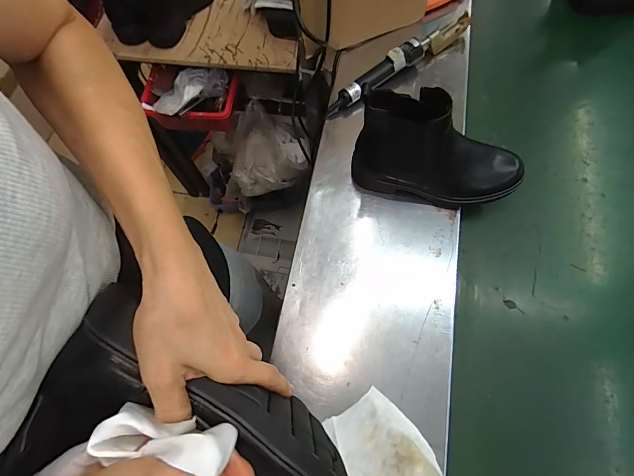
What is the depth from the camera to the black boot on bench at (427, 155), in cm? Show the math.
Edge pixels: (351, 162), (523, 162)
Actual span across the view ≈ 23.6 cm
Apparent span = 523 − 351 = 172 px
Focal length ≈ 360 px
Distance from the camera = focal length × actual span / apparent span = 360 × 23.6 / 172 = 49.4 cm
